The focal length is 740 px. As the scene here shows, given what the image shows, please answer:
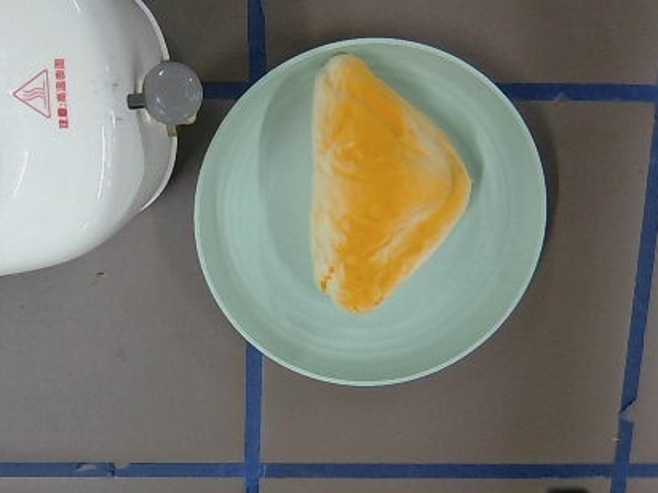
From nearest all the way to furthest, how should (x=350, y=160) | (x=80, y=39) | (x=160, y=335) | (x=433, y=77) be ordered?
(x=80, y=39) → (x=350, y=160) → (x=433, y=77) → (x=160, y=335)

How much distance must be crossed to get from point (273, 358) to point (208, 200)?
100 millimetres

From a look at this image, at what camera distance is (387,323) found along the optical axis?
0.45m

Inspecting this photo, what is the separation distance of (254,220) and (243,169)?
0.102ft

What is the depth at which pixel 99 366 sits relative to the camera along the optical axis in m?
0.45

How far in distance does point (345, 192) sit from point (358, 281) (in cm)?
5.4

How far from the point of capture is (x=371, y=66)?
16.17 inches

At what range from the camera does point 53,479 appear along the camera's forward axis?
1.508 ft

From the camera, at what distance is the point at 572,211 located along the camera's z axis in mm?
454

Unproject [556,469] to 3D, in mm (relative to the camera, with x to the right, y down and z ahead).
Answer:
(146, 144, 491)

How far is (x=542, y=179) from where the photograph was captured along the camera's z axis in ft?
1.41

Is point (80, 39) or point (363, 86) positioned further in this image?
point (363, 86)

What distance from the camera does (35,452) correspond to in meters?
0.46

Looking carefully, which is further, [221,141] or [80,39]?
[221,141]

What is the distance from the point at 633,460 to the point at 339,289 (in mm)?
234

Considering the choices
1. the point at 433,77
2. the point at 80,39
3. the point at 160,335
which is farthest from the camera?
the point at 160,335

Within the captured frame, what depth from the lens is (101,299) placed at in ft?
1.44

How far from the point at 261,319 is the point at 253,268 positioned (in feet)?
0.10

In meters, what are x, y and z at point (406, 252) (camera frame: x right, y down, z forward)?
(0.043, 0.004, 0.417)

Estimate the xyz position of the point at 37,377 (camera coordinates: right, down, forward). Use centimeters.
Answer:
(-18.0, 8.1, 44.4)

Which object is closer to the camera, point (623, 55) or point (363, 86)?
point (363, 86)

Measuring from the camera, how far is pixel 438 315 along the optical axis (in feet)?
1.49

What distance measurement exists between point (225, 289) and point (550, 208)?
0.652 feet
